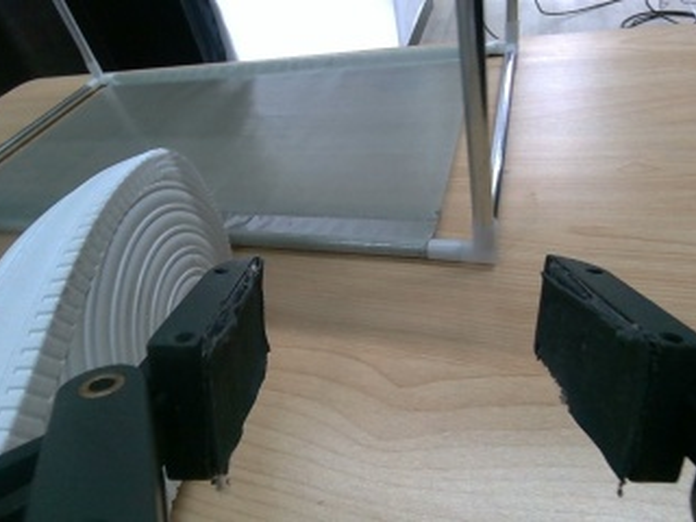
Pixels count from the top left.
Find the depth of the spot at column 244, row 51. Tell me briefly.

199 centimeters.

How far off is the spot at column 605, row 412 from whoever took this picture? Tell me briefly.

8 centimeters from the camera.

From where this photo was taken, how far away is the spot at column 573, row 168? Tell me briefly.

I'd say 29 centimeters.

